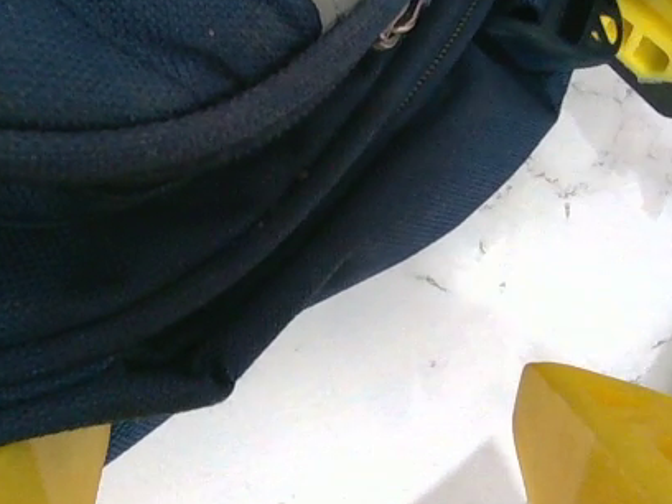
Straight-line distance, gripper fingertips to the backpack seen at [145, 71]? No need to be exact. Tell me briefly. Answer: Distance from the fingertips to the backpack: 0.05 m.
